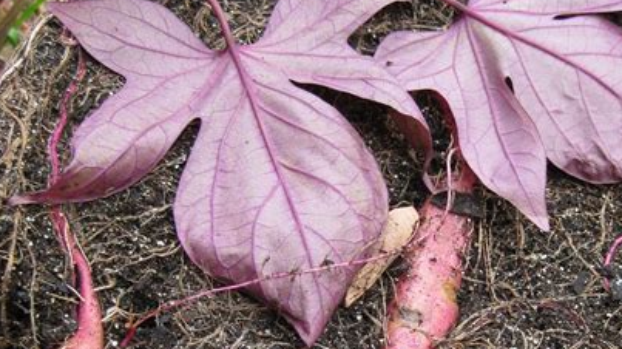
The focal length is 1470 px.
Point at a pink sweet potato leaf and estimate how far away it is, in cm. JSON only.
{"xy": [246, 139], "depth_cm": 49.6}
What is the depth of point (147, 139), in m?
0.495
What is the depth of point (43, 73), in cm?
51.9
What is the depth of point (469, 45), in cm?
52.4
